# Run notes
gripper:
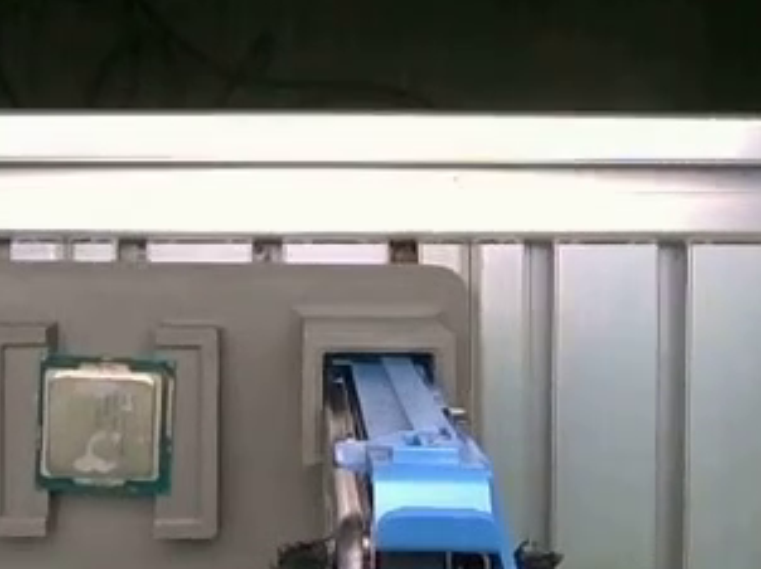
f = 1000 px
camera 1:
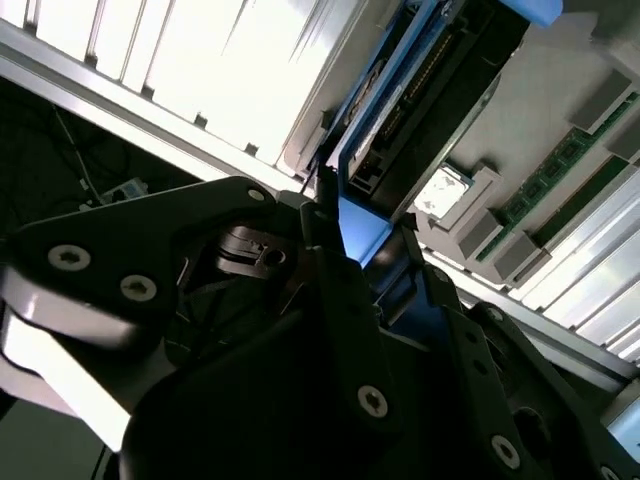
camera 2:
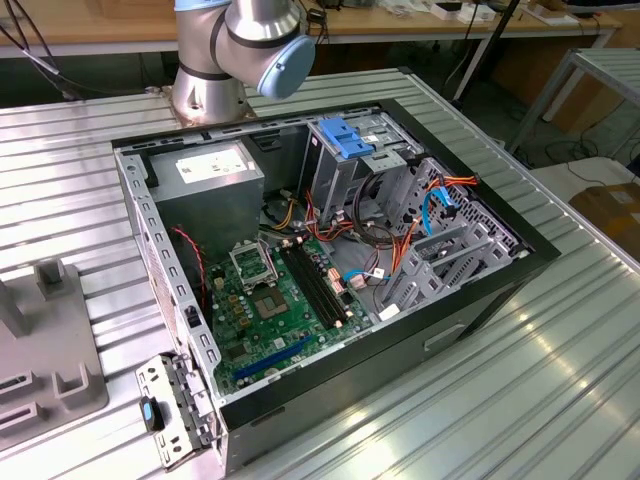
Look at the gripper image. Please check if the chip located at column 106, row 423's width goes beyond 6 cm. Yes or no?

No

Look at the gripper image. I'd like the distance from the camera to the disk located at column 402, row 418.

19.0 cm

